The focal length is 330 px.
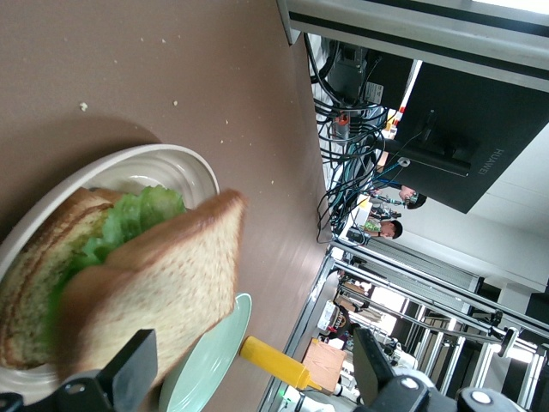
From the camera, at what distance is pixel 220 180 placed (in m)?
0.344

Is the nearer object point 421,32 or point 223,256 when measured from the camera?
point 223,256

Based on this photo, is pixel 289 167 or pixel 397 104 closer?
pixel 289 167

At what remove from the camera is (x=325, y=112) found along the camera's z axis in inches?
23.16

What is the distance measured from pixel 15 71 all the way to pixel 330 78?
49.5 cm

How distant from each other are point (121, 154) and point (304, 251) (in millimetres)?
810

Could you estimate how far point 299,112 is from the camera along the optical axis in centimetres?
49.0

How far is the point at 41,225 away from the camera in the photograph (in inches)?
6.15

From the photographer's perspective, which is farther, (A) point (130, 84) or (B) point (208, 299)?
(B) point (208, 299)

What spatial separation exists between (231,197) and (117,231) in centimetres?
7.3

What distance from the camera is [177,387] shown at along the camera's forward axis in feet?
1.434

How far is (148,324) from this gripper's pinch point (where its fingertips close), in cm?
6.9

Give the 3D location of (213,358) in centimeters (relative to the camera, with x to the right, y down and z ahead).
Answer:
(-10.2, 23.6, 52.4)

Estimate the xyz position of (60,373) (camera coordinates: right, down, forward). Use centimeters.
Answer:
(-11.0, 8.3, 16.6)

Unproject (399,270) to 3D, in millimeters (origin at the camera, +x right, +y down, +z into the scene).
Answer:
(495, 250, 1349)

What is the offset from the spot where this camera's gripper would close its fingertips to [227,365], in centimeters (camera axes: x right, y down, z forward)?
(-7.3, 19.7, 38.6)

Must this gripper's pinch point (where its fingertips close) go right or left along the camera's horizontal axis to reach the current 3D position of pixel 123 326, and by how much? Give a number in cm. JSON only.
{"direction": "left", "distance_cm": 7.0}

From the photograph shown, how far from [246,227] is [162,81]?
0.881 feet

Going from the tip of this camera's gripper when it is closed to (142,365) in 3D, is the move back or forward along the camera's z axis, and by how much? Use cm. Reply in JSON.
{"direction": "back", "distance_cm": 3.0}

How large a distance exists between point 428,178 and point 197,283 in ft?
3.262

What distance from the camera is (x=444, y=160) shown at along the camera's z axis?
0.901 meters

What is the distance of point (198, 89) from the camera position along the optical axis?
0.257 metres

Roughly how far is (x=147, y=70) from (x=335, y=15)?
0.626ft

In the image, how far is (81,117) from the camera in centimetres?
17.7

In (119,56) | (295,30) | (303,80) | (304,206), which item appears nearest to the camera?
(119,56)

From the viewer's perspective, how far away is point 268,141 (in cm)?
42.2

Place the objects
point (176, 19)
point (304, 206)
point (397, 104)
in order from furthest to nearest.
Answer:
point (304, 206) > point (397, 104) > point (176, 19)
